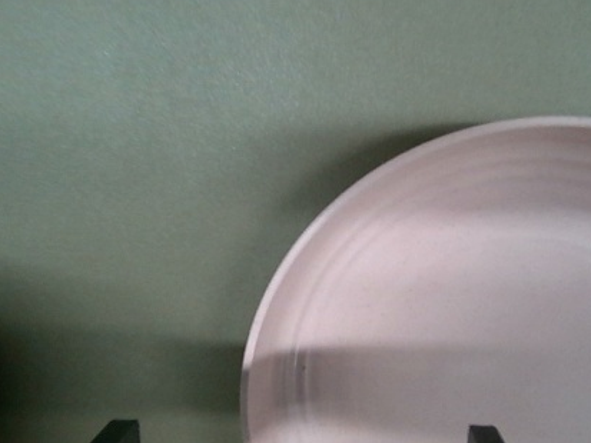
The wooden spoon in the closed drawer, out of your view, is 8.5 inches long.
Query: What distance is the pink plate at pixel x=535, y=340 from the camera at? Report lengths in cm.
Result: 19.5 centimetres
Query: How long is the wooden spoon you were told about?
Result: 8.5 inches
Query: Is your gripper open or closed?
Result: Your gripper is open, with its two fingertips far apart.
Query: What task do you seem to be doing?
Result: Possibly reaching toward a dish
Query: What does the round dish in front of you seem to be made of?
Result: Plastic or ceramic, hard to tell
